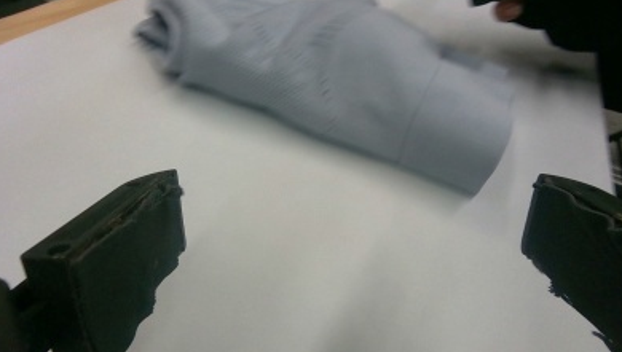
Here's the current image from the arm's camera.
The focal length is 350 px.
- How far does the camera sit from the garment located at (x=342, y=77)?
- Looking through the camera, the garment located at (x=342, y=77) is about 0.235 metres away.
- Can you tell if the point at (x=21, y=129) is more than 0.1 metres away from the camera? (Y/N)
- Y.
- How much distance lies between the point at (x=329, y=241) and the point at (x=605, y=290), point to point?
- The distance of the point at (x=329, y=241) from the point at (x=605, y=290) is about 0.138 metres.
